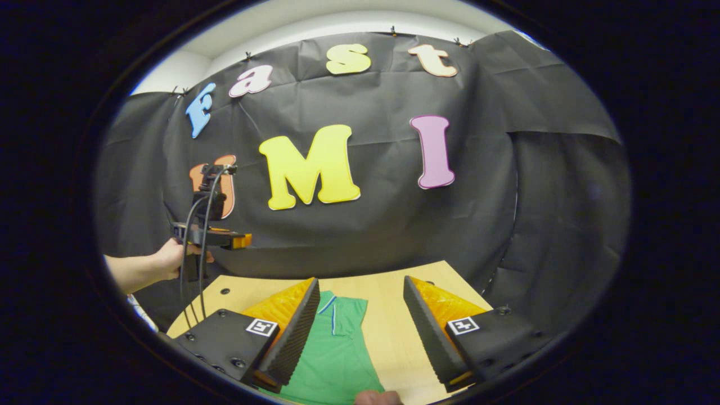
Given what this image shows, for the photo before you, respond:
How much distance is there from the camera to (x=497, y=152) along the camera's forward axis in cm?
60.0

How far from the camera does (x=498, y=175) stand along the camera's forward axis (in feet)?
2.034

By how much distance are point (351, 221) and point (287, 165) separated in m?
0.341

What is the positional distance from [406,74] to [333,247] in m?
0.897

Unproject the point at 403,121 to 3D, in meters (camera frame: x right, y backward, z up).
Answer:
(0.161, -0.603, 0.374)

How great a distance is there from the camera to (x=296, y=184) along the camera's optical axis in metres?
0.630

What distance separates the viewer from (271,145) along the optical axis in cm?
60.1

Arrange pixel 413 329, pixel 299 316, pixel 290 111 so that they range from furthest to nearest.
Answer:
pixel 290 111 → pixel 413 329 → pixel 299 316

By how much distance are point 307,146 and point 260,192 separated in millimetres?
269

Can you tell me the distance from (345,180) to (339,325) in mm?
539

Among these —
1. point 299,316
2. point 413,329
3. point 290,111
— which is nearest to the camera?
point 299,316

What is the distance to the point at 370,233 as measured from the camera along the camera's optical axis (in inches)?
26.41

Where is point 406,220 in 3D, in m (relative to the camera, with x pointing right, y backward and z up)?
(0.175, -0.669, -0.053)

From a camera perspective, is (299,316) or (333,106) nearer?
(299,316)

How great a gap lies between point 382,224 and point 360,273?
0.864 ft

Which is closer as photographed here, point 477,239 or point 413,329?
point 413,329

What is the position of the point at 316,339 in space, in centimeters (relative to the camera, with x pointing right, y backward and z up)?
(-12.1, -35.6, -40.7)

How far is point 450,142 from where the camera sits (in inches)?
23.58

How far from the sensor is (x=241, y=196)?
61.6 centimetres

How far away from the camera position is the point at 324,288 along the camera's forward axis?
625 millimetres

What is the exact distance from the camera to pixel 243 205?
625mm

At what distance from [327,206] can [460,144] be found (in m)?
0.595
